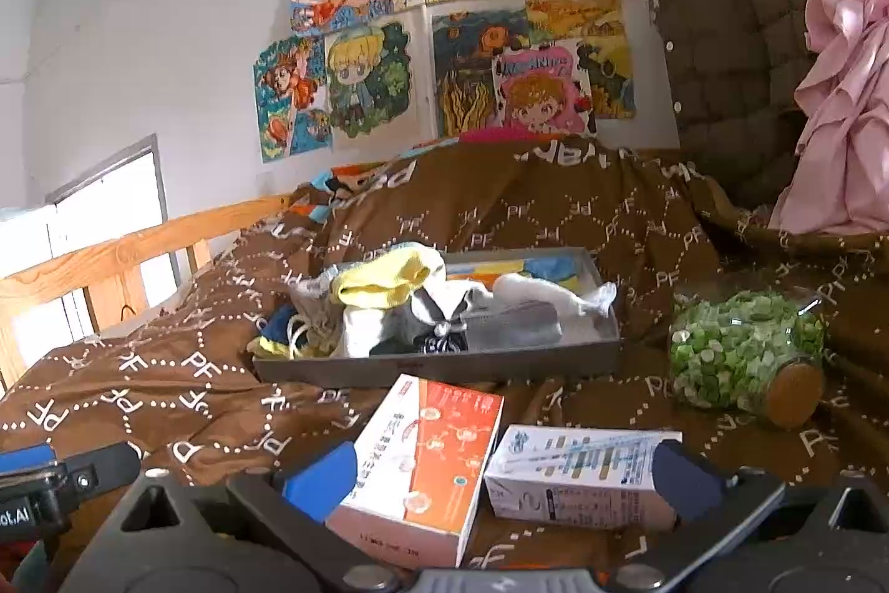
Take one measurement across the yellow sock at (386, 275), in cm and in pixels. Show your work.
Physical size ≈ 5.2 cm
Edge pixels: (378, 256), (400, 306)
Apparent size = sqrt((400 - 378)^2 + (306 - 256)^2) = 55 px
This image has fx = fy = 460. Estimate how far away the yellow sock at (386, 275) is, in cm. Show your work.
Depth = focal length * physical size / apparent size = 460 * 5.2 / 55 = 43.5 cm
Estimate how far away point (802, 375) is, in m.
0.26
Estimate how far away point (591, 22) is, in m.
1.04
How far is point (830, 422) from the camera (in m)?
0.26
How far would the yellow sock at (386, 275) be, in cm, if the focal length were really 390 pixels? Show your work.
Depth = focal length * physical size / apparent size = 390 * 5.2 / 55 = 36.9 cm
